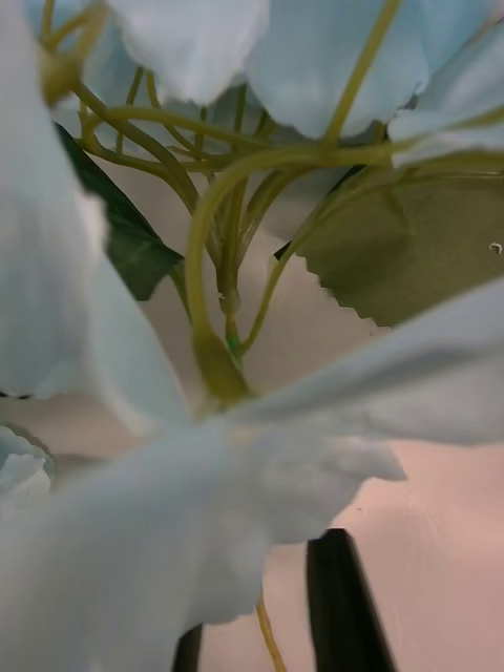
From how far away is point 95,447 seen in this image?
0.451 feet

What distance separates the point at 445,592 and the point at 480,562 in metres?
0.015

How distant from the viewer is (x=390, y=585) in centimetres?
12.9

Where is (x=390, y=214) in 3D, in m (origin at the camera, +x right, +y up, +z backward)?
(0.029, 0.025, -0.083)

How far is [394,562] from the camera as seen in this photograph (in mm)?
128

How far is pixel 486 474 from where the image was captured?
0.120 m

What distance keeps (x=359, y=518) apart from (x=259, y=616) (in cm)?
5.0

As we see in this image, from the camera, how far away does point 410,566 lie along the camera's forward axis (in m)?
0.127

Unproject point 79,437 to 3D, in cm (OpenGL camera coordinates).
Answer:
(-5.6, -3.3, -13.8)

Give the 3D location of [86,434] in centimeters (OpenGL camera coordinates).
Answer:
(-5.3, -3.2, -13.7)

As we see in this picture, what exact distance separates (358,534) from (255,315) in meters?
0.076

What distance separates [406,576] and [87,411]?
11.5 cm

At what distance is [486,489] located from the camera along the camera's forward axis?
120 mm

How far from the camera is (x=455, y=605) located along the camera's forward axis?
4.99 inches

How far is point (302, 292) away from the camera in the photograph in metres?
0.120

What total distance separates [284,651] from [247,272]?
12.7 cm

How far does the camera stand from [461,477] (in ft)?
0.396
